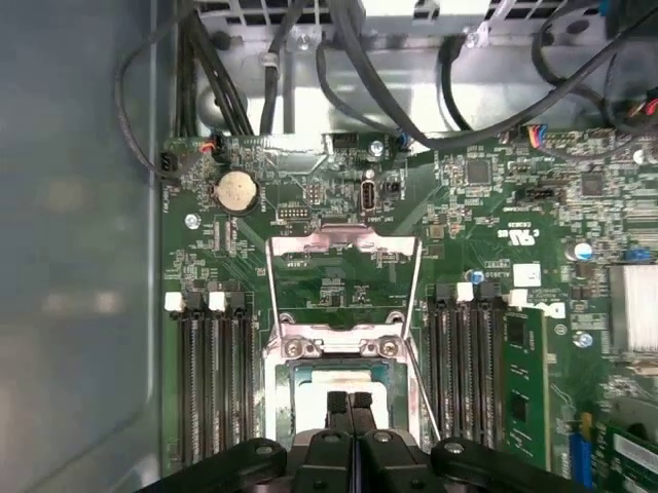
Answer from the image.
Find the distance between the cpu cover at [345, 243] and the camera.
Answer:
21 cm
Which is closer to the camera if you compare the spot at [155, 106] and the spot at [110, 218]?
Answer:
the spot at [110, 218]
The spot at [106, 443] vs the spot at [580, 142]: is the first one farther from the camera? True or false?
Answer:
false
